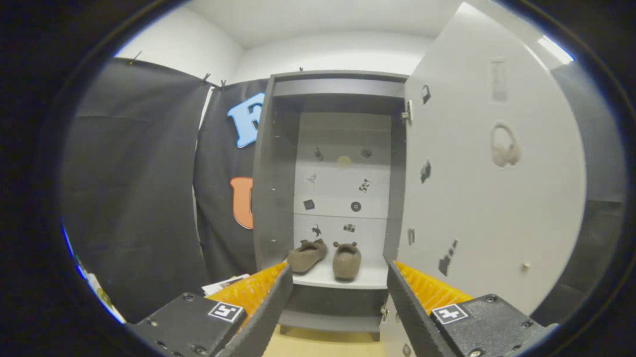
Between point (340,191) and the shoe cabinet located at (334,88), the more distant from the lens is point (340,191).
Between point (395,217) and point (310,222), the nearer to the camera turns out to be point (395,217).
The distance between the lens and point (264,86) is 99.8 centimeters.
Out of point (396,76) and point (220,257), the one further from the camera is point (220,257).
